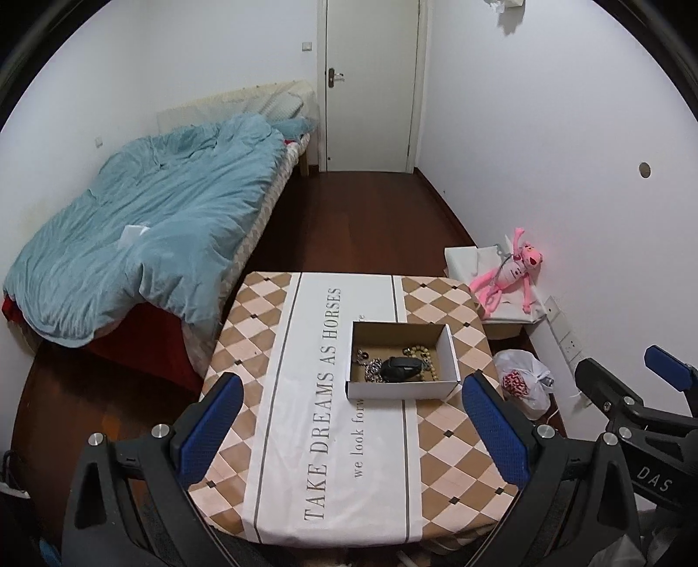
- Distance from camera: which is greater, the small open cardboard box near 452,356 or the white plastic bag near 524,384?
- It would be the white plastic bag.
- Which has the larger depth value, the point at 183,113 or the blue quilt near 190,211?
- The point at 183,113 is more distant.
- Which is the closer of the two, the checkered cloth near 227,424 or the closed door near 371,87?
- The checkered cloth is closer.
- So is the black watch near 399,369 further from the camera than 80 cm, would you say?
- no
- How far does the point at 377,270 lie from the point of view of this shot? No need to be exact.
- Roughly 138 cm.
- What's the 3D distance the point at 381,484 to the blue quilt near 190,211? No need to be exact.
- About 74 cm.
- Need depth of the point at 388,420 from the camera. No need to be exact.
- 41 cm.
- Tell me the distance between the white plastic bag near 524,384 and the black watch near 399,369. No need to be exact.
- Best guess: 58 cm.
